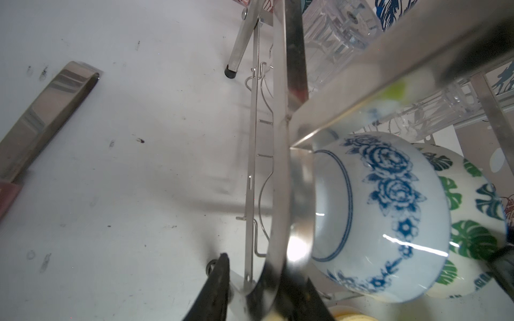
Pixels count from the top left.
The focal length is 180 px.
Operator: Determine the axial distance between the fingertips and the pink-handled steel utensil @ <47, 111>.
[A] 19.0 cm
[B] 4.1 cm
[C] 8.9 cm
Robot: C
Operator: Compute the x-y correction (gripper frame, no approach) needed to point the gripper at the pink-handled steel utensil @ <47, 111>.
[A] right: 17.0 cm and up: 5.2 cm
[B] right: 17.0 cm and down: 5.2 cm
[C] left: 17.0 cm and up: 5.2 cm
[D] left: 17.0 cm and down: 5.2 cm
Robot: C
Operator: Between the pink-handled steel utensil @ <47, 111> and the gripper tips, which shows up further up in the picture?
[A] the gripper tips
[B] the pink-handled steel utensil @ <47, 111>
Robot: B
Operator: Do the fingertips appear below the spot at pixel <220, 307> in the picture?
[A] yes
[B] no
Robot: B
